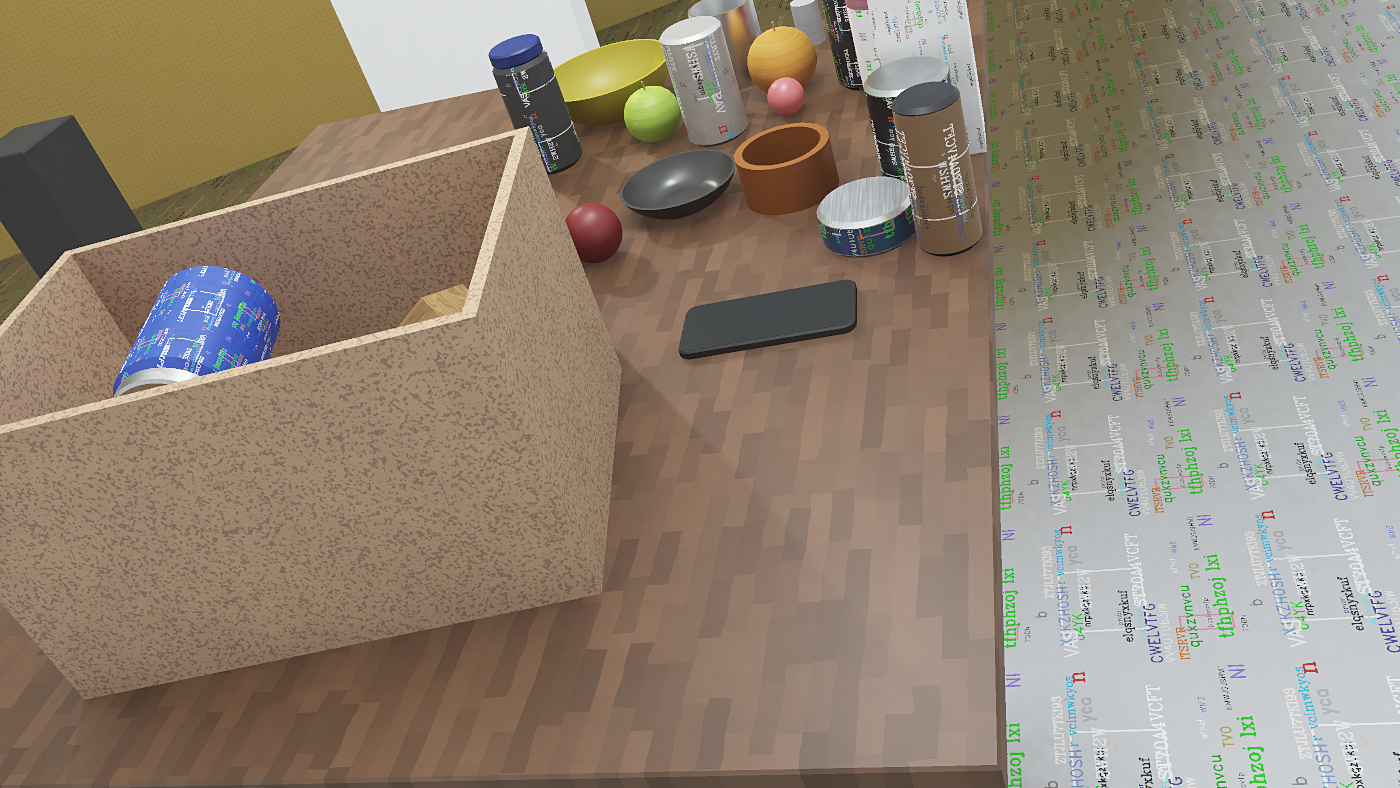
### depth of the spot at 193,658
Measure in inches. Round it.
It's 33 in away.

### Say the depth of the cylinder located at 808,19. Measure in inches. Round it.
Somewhere near 57 in.

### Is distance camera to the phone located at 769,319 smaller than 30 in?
No

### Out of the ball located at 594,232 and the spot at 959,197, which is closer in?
Closer: the spot at 959,197

